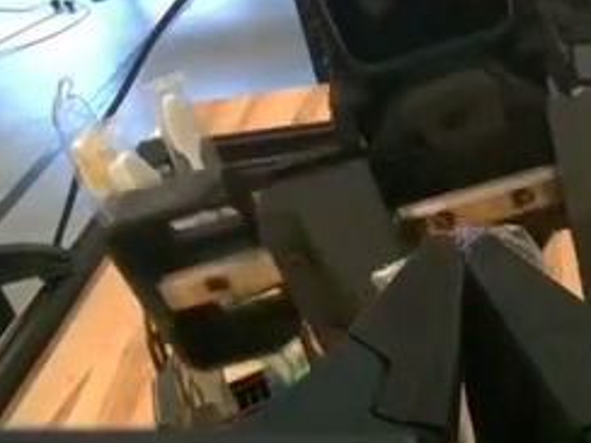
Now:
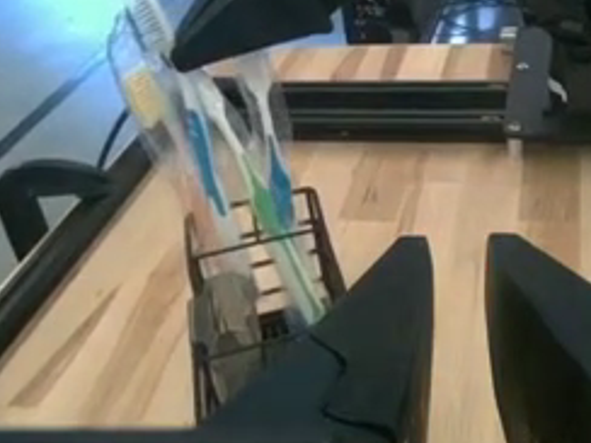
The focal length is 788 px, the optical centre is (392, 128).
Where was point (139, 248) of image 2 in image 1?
[109, 323]
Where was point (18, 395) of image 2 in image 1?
out of view
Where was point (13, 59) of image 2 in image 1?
out of view
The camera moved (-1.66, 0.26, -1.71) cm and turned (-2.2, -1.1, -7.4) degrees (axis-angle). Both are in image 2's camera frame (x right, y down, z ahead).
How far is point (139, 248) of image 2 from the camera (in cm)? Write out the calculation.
Match in image 1: (109, 323)
Lens distortion: small
Without the rotation = (109, 323) rotated by (2.2, 1.1, 7.4) degrees = (108, 254)
Shift in x = 108 - 139 = -31 px
Pixels from centre = 108 - 392 = -284 px
Depth = (focal length × move right - pixels from centre × move ahead) / shift = (788 × (-1.66) - (-284) × (-1.71)) / (-31) = (-1308.08 - 485.64) / (-31) = -1793.72 / (-31) = 57.9 cm
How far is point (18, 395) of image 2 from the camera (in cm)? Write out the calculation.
Match in image 1: out of view, so can't triangulate
Depth ≈ 46.8 cm
